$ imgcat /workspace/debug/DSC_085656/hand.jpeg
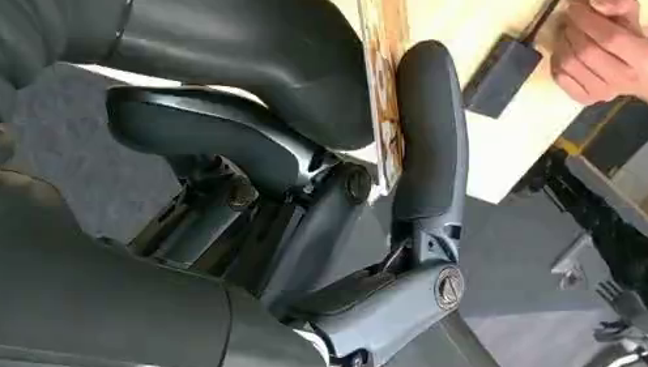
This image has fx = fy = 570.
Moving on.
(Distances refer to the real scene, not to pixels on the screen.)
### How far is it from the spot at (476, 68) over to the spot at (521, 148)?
Looks like 160 mm.

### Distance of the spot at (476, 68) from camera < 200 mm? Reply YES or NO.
NO

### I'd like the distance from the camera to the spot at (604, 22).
The depth is 395 mm.

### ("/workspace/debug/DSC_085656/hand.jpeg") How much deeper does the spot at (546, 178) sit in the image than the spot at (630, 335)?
It's 552 mm farther away.

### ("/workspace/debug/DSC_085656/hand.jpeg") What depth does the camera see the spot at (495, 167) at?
About 571 mm from the camera.

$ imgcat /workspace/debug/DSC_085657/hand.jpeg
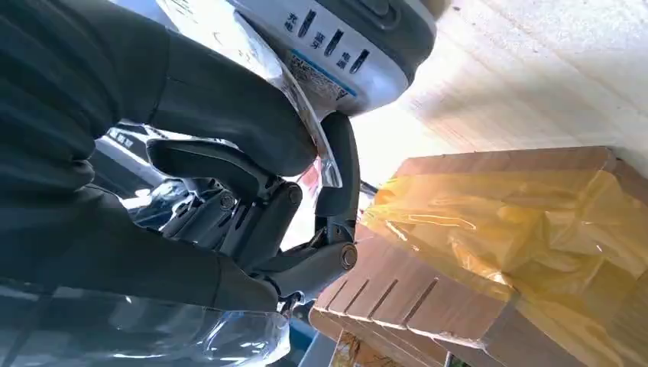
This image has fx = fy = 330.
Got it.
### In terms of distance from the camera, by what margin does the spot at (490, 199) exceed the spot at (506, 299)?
31 mm.

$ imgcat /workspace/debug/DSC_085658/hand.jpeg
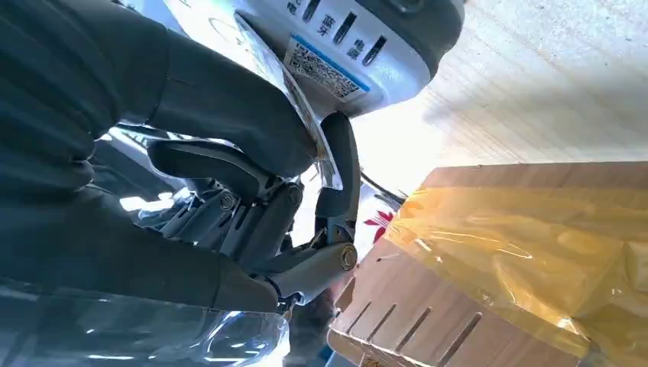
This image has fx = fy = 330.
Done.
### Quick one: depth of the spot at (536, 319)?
Roughly 93 mm from the viewpoint.

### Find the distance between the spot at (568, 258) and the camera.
The spot at (568, 258) sits about 95 mm away.

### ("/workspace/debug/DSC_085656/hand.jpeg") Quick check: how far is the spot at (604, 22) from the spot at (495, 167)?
I'd say 207 mm.

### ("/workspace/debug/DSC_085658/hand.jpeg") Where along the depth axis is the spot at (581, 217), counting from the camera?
It's 101 mm away.

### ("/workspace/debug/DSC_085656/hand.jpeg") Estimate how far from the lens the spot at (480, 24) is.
I'd estimate 412 mm.

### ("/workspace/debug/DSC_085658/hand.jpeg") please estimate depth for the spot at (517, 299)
103 mm.

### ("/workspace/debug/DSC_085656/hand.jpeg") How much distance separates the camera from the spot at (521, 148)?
Maybe 569 mm.

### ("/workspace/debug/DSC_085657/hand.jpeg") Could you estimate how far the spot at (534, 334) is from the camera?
It's roughly 100 mm from the lens.

